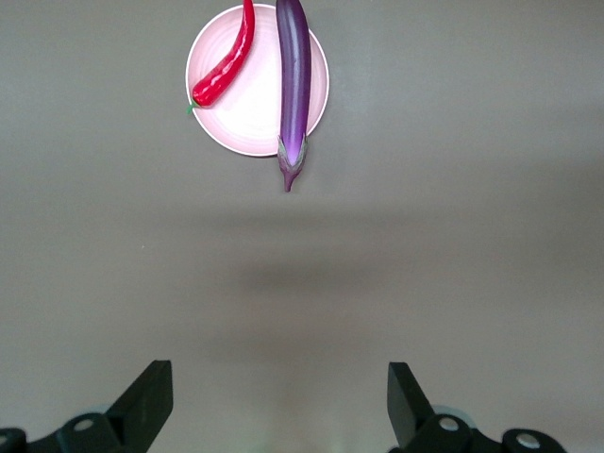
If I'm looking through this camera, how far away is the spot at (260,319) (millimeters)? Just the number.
605

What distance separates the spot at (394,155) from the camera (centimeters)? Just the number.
54.3

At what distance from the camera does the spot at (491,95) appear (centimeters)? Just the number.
52.2

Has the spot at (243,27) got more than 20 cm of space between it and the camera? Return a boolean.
true

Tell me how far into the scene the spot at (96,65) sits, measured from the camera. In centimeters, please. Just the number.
51.8

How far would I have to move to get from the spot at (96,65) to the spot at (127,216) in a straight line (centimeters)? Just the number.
22.1

